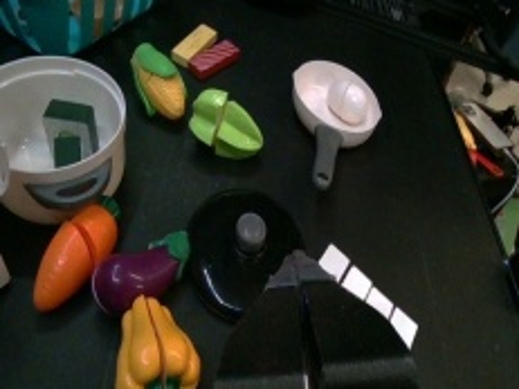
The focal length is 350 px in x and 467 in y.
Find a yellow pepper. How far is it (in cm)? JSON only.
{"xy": [147, 356], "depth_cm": 21.1}
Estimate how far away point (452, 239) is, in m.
0.40
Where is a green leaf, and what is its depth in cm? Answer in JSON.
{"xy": [225, 124], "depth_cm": 36.4}
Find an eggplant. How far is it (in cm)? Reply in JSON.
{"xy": [140, 273], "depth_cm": 25.3}
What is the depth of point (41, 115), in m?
0.33
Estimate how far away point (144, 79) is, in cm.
37.2
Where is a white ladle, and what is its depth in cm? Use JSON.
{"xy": [333, 97], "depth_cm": 43.9}
